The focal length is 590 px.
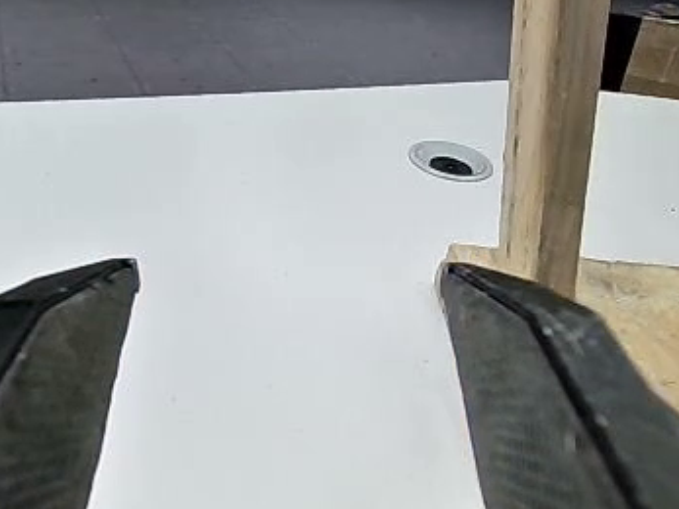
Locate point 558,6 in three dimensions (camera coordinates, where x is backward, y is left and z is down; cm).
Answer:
(-15.9, -5.7, -6.5)

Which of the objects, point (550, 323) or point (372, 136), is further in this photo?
point (372, 136)

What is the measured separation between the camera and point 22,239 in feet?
0.904

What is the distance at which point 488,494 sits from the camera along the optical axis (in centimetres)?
8.2

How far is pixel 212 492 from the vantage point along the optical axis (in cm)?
18.9

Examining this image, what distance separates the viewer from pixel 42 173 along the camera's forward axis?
12.72 inches

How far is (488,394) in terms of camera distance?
0.082 m

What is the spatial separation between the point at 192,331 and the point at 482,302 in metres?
0.181

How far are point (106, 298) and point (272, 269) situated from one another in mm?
199

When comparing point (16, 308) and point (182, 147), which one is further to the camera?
point (182, 147)

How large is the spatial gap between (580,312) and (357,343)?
0.184m

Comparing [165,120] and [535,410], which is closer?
[535,410]

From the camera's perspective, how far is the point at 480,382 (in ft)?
0.279

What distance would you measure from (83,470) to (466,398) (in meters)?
0.056

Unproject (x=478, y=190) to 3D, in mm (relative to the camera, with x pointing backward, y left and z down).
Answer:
(-386, -89, -41)

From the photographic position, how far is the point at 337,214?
338 millimetres

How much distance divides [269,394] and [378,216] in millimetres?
150

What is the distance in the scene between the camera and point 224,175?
35.3 cm

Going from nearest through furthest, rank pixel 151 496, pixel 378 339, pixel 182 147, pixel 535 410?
1. pixel 535 410
2. pixel 151 496
3. pixel 378 339
4. pixel 182 147

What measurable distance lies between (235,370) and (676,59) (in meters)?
0.190

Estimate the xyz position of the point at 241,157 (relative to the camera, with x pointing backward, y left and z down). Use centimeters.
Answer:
(-37.2, 6.3, -6.2)

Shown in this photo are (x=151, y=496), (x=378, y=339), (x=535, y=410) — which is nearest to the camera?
(x=535, y=410)

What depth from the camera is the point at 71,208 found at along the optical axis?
0.991ft
